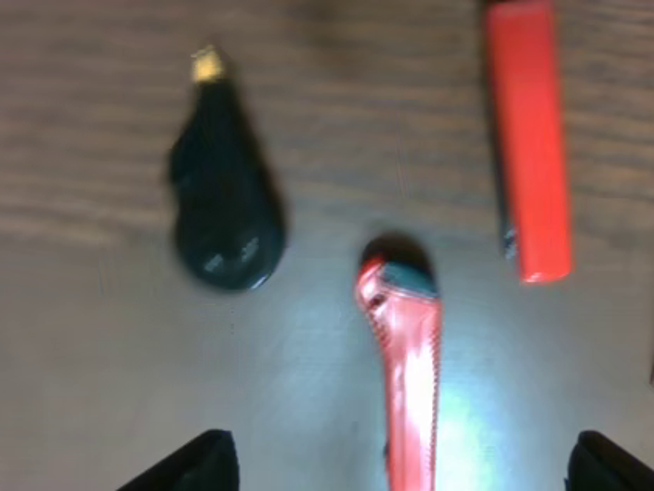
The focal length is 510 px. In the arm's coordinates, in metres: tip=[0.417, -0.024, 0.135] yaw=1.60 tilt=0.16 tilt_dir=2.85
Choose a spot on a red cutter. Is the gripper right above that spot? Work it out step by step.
Red cutter: at (397, 295)
Spot straight below the gripper: (382, 268)
Offset right in the image ≈ 0.007 m
Offset up in the image ≈ -0.012 m
Image right, in the arm's axes = (cos(yaw), sin(yaw)) = (cos(1.60), sin(1.60)) = (-0.029, 1.000)
Image up, in the arm's axes = (-sin(yaw), cos(yaw)) = (-1.000, -0.029)
Move = offset right · image right + offset up · image up = 0.007 · (-0.029, 1.000) + (-0.012) · (-1.000, -0.029) = (0.012, 0.007) m
Target = tip + move = (0.417, -0.024) + (0.012, 0.007) = (0.429, -0.017) m
Length of the move = √(0.012² + 0.007²) = 0.014 m
Lined up (within 0.02 m)? 0.014 < 0.02, so yes
